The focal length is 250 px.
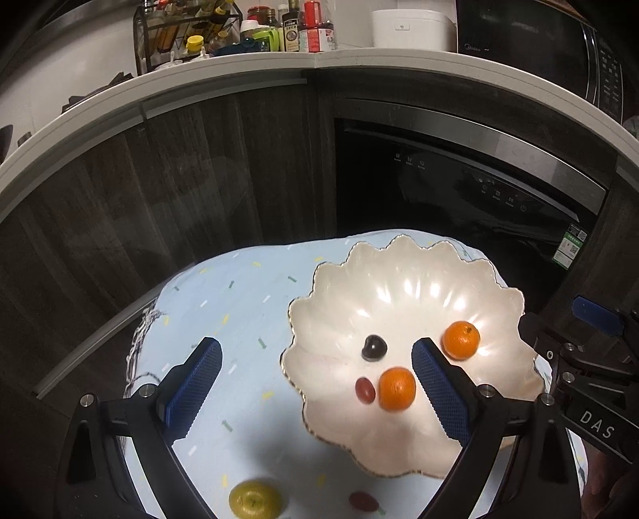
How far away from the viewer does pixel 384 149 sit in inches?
18.01

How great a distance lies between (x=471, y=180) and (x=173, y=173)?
20.96 inches

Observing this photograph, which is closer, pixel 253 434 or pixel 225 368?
pixel 253 434

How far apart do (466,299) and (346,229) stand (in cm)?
46.3

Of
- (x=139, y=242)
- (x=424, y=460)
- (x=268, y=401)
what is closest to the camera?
(x=424, y=460)

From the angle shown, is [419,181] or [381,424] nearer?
[381,424]

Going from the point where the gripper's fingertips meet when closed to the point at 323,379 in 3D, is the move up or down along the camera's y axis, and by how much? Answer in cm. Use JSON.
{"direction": "down", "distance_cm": 7.3}

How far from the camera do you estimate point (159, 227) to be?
0.38m

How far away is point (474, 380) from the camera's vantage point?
21.5cm

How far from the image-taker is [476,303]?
0.873ft

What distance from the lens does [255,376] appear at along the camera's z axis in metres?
0.26

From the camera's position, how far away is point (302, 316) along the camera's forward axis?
0.25 m

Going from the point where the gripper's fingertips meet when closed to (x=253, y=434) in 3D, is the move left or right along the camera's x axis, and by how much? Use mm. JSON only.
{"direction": "left", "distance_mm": 63}

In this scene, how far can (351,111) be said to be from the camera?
0.45 meters

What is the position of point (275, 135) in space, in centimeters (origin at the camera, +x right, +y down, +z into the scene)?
(-8.6, -29.3, 46.4)

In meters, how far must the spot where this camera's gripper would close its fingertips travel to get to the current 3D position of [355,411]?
0.14

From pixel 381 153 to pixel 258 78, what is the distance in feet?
0.99

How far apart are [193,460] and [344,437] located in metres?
0.16

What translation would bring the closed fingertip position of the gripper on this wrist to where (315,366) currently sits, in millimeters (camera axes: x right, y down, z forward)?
(1, 60, 104)

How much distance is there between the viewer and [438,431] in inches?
7.27

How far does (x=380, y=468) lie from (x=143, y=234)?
47.7cm

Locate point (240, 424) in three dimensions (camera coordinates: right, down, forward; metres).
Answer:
(-0.078, 0.161, 0.212)

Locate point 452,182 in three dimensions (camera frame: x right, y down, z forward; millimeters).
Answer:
(259, -169, 390)

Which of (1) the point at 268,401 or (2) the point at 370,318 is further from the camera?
(2) the point at 370,318

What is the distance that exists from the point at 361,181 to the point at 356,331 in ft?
1.31

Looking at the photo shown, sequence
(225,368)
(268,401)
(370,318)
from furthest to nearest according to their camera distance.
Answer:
(370,318) → (225,368) → (268,401)

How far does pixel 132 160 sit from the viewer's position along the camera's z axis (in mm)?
283
